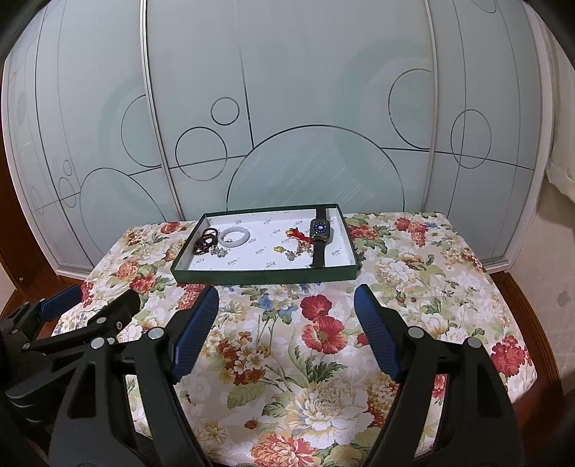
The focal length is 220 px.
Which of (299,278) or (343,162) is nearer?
(299,278)

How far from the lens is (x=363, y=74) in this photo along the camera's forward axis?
1.252ft

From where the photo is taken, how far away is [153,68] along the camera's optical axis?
0.37 m

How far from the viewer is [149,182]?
1.831 ft

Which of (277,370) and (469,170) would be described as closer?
(277,370)

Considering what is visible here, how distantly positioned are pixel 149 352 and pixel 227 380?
8.59 inches

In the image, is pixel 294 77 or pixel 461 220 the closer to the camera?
pixel 294 77

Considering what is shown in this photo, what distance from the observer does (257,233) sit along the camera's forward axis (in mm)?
494

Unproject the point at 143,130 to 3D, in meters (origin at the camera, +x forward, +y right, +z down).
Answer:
(0.467, -0.396, -0.279)

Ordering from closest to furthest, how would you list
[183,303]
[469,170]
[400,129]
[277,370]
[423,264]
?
[277,370]
[183,303]
[423,264]
[400,129]
[469,170]

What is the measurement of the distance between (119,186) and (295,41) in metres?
0.67

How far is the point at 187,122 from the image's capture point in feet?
1.51

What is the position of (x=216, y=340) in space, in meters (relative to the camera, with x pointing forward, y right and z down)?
(0.279, -0.101, 0.155)

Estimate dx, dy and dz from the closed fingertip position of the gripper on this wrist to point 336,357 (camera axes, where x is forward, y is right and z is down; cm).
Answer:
(11.7, 6.3, 12.4)

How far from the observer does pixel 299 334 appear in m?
0.28

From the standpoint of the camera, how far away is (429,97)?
38.7cm

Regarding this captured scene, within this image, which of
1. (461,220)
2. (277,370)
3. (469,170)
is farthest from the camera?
(461,220)

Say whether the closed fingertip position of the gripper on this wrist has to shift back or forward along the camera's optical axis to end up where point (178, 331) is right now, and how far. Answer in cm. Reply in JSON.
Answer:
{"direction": "back", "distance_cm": 5.1}

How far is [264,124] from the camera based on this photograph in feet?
1.53

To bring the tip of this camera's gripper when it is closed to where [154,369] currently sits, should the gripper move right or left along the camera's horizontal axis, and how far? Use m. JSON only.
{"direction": "left", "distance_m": 0.047}

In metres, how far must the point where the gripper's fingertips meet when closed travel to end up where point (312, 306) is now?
0.21

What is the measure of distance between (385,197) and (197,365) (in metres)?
0.57

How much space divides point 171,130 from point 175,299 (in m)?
0.42

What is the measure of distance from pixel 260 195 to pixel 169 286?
323 millimetres

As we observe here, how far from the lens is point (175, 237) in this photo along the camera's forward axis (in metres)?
0.52

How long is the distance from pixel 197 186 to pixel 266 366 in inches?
19.26

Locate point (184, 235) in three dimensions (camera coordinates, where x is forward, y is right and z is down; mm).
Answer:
(521, -262, 8)
